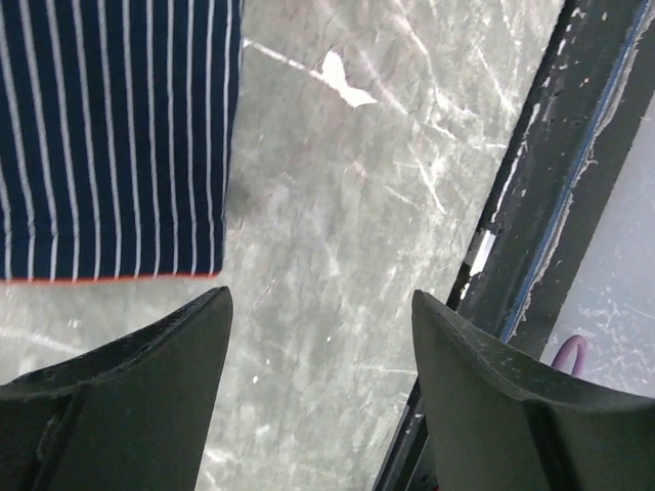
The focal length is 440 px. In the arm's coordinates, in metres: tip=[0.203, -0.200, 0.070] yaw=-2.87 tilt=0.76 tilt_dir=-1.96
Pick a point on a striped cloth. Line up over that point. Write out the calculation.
Striped cloth: at (73, 92)
Going straight down, the gripper lands at: (255, 247)
Error right in the picture ≈ -0.063 m
Error up in the picture ≈ 0.066 m
Picture right, in the arm's axes = (cos(yaw), sin(yaw)) = (cos(-2.87), sin(-2.87)) = (-0.963, -0.268)
Picture up, in the arm's axes = (-sin(yaw), cos(yaw)) = (0.268, -0.963)
Move = error right · picture right + error up · picture up = -0.063 · (-0.963, -0.268) + 0.066 · (0.268, -0.963) = (0.078, -0.047) m
Goal = tip + move = (0.203, -0.200) + (0.078, -0.047) = (0.281, -0.247) m
Length of the move = √(0.078² + (-0.047)²) = 0.091 m
Already lined up (within 0.02 m)? 0.091 ≥ 0.02, so no
